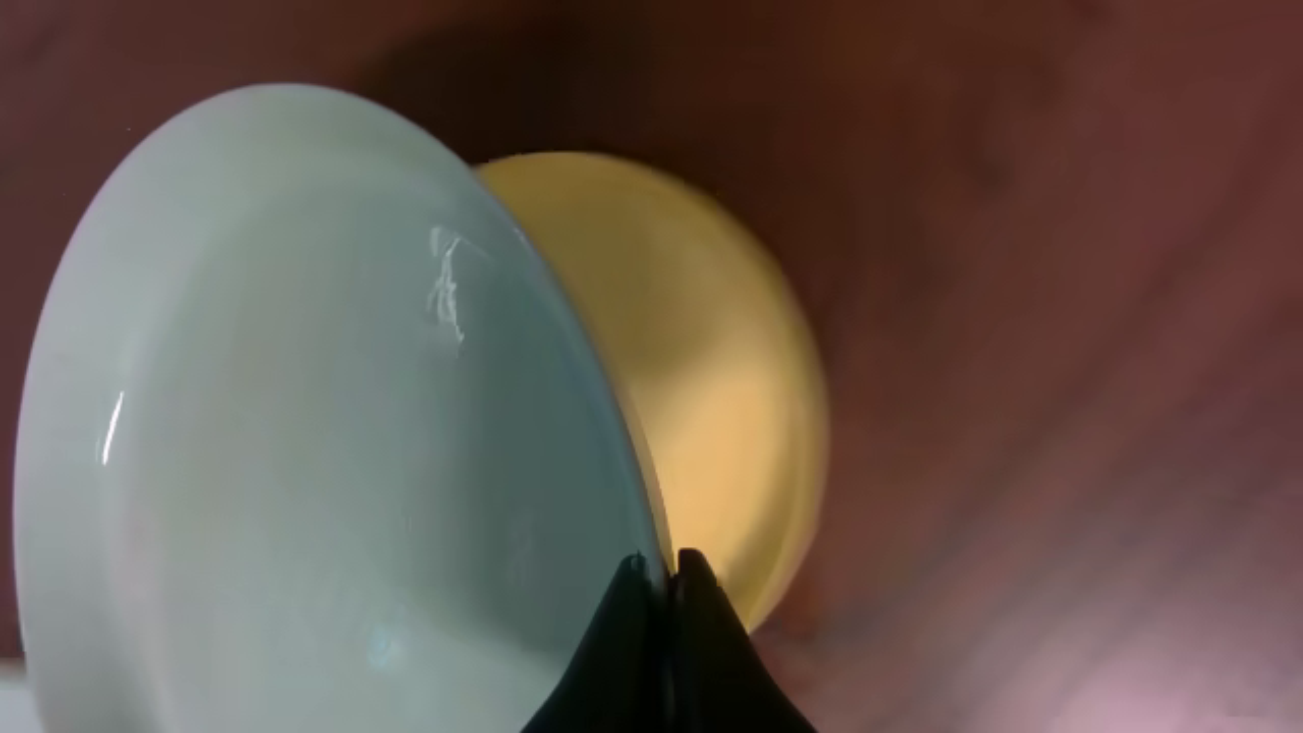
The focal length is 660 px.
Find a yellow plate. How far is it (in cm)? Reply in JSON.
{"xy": [666, 273], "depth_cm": 21.0}
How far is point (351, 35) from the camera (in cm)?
27.3
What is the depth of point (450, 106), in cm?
25.5
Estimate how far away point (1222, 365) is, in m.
0.173
